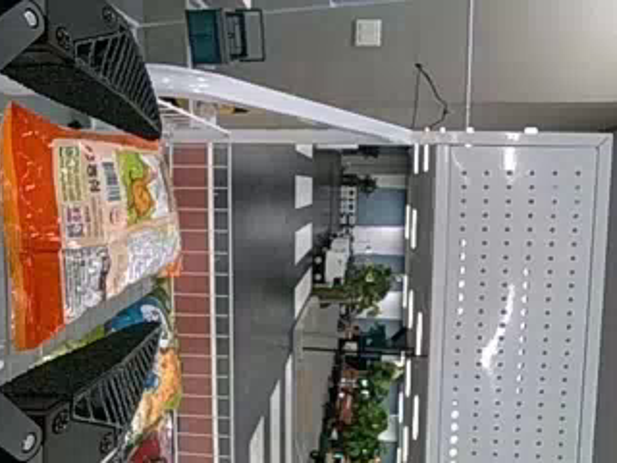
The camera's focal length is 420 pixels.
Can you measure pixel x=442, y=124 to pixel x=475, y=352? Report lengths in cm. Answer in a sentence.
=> Measured in 3D, the distance from pixel x=442, y=124 to pixel x=475, y=352 is 181.1 centimeters.
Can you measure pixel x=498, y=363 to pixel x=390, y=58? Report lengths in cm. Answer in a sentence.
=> Measured in 3D, the distance from pixel x=498, y=363 to pixel x=390, y=58 is 187.1 centimeters.
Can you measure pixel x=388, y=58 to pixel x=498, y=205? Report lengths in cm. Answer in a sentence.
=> Measured in 3D, the distance from pixel x=388, y=58 to pixel x=498, y=205 is 179.2 centimeters.
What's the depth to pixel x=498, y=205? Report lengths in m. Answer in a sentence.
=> Seen from the camera, pixel x=498, y=205 lies at a depth of 0.470 meters.
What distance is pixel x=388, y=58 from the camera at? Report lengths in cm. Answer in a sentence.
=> The depth of pixel x=388, y=58 is 205.0 centimeters.
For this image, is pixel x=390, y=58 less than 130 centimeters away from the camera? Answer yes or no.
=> No
